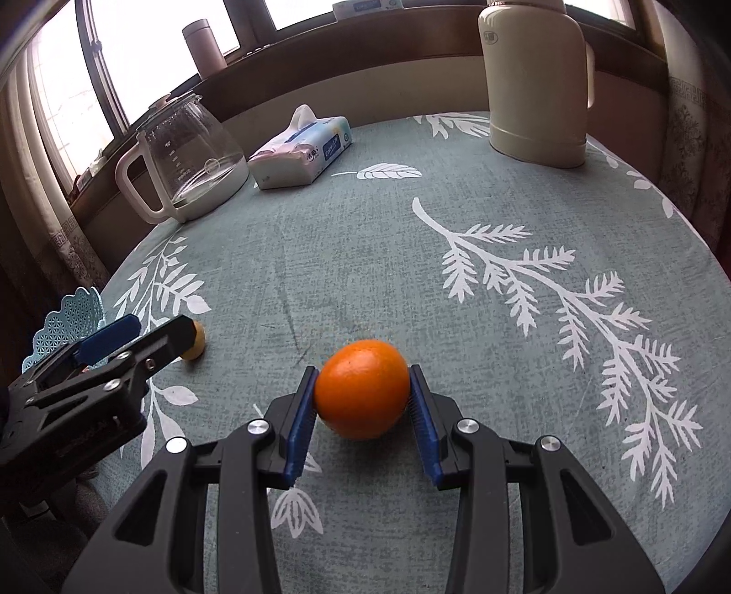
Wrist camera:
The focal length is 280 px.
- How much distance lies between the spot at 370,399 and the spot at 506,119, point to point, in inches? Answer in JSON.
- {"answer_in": 12.2}
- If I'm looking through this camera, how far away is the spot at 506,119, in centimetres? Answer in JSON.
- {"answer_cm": 22.9}
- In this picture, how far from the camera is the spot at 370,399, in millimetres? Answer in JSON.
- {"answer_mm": 96}
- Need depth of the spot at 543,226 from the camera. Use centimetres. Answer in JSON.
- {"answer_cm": 17.0}
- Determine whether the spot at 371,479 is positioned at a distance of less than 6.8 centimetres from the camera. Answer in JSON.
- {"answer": false}
